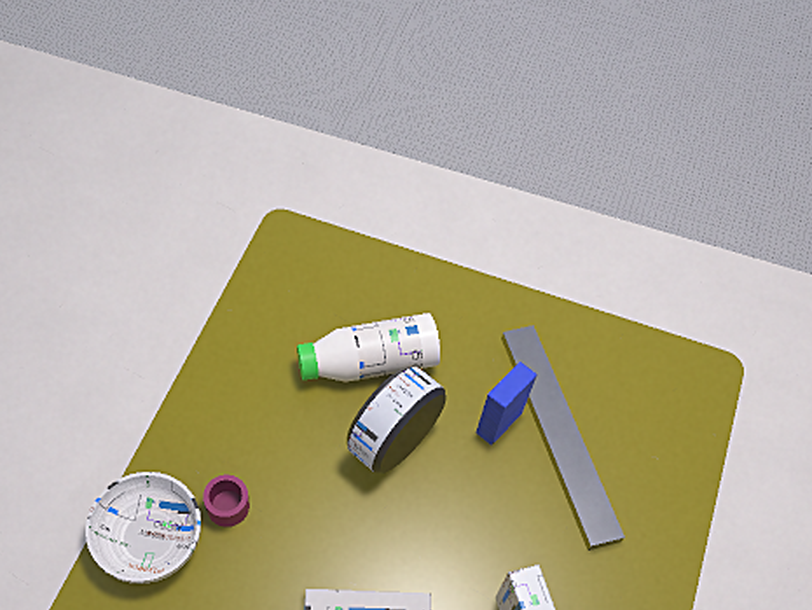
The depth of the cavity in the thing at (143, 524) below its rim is 2.6 cm.
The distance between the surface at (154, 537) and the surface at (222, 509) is 5.7 cm.
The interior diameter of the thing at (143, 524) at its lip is 8.1 cm.
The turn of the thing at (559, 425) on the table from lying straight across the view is 73 degrees.
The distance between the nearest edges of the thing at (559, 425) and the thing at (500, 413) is 0.8 cm.
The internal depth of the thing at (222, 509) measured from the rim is 2.2 cm.
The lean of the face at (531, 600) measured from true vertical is 89 degrees.
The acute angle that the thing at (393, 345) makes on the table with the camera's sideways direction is 14 degrees.
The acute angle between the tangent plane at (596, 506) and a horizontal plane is 0 degrees.
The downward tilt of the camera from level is 57 degrees.
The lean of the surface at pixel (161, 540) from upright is 89 degrees.
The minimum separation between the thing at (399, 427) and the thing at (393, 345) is 2.0 cm.
